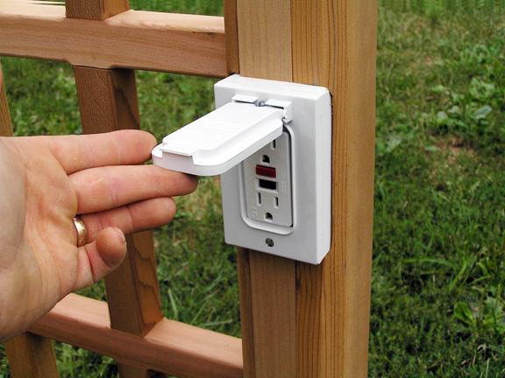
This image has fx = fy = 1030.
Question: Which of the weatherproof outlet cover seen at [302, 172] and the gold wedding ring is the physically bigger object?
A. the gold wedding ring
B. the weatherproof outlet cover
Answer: B

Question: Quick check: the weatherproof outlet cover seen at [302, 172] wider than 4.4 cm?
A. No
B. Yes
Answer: B

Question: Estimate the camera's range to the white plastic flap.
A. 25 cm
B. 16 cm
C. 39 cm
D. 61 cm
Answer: D

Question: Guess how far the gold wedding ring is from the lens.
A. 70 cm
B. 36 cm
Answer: A

